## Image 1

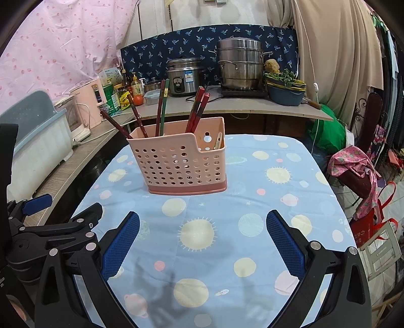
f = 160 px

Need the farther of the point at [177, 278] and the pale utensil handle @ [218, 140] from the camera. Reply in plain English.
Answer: The pale utensil handle @ [218, 140] is farther.
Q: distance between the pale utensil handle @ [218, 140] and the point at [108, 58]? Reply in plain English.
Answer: My estimate is 1239 millimeters.
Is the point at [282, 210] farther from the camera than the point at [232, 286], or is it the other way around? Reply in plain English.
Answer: The point at [282, 210], I'd say.
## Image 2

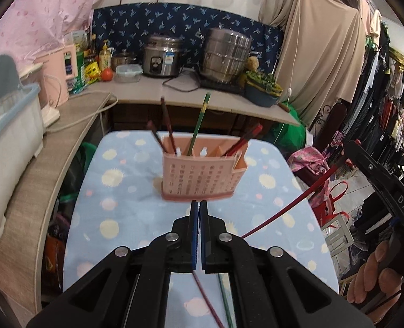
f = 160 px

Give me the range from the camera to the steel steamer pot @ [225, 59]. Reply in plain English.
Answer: Maybe 750 millimeters.
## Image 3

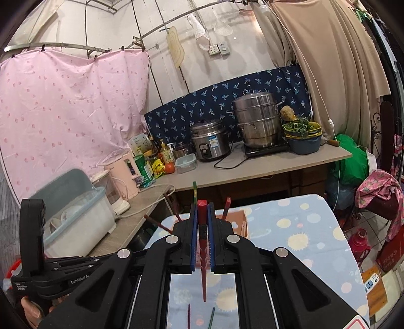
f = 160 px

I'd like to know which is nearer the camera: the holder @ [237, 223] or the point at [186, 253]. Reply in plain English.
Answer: The point at [186, 253], it seems.
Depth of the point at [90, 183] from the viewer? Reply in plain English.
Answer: About 599 millimeters from the camera.
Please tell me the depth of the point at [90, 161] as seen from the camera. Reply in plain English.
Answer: Its depth is about 777 millimeters.
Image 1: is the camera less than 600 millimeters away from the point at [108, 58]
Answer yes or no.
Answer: no
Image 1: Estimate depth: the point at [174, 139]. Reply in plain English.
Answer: The point at [174, 139] sits about 261 millimeters away.
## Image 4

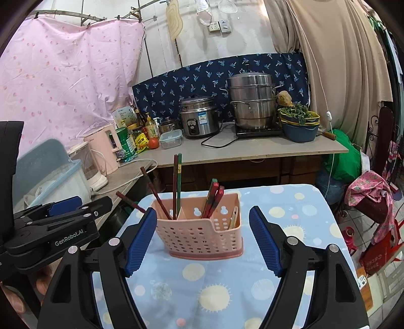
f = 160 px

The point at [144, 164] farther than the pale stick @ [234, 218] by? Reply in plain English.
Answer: Approximately 444 millimeters.
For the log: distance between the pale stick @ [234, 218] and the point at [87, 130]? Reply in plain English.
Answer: roughly 959 millimeters
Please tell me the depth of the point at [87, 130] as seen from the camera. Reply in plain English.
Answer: It's roughly 754 millimeters from the lens.
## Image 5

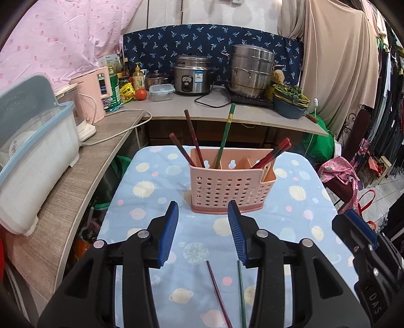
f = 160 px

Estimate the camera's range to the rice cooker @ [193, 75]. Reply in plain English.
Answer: The rice cooker @ [193, 75] sits about 824 millimeters away.
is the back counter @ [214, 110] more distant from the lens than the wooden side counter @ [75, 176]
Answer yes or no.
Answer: yes
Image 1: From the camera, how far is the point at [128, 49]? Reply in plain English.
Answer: Around 927 millimeters.
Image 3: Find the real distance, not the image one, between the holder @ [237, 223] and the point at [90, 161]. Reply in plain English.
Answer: Roughly 895 millimeters.
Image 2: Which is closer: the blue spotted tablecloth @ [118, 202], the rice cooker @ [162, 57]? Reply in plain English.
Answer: Looks like the blue spotted tablecloth.
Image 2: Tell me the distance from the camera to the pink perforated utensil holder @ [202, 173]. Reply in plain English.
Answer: Depth: 327 millimeters.
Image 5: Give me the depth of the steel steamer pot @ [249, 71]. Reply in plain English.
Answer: Estimated at 727 millimeters.
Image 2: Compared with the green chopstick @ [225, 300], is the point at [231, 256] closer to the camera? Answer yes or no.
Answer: yes
